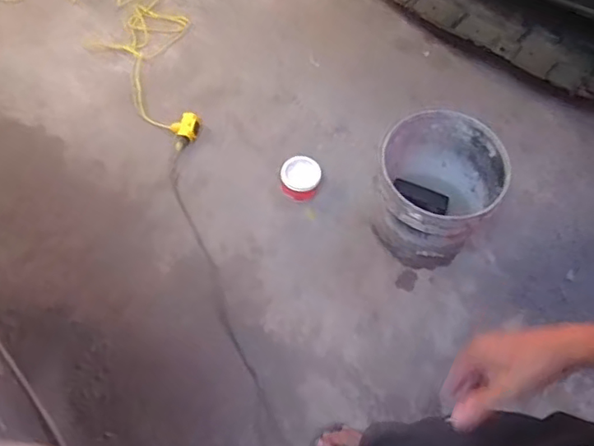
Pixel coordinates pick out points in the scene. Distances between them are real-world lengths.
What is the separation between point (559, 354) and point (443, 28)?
1463 mm

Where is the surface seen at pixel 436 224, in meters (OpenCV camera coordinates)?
(0.307, 0.003, 1.331)

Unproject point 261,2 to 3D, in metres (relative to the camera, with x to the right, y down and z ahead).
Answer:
(-0.124, -0.762, 2.093)

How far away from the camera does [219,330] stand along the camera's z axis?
1.50 meters

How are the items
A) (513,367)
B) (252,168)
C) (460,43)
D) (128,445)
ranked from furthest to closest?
1. (460,43)
2. (252,168)
3. (128,445)
4. (513,367)

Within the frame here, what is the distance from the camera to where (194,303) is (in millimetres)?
1524

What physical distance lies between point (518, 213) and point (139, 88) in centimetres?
118.3

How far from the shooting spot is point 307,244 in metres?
1.64

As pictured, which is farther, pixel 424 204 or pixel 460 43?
pixel 460 43

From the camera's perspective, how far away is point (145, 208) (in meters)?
1.63

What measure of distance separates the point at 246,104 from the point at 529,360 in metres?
1.41

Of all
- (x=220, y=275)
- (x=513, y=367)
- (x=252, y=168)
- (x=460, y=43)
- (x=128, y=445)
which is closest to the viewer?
(x=513, y=367)

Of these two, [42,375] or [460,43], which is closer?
[42,375]

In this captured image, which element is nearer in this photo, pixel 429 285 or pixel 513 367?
pixel 513 367

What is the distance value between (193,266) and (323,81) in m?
0.75

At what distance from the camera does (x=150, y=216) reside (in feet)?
5.31

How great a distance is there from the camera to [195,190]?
165.8cm

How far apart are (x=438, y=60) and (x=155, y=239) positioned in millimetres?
1054

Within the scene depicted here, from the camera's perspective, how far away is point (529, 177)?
5.661ft

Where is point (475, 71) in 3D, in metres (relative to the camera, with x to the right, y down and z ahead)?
(0.566, -0.482, 1.921)

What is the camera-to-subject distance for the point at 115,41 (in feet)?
6.56

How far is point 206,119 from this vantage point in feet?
5.84

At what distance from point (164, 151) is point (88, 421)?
0.73m
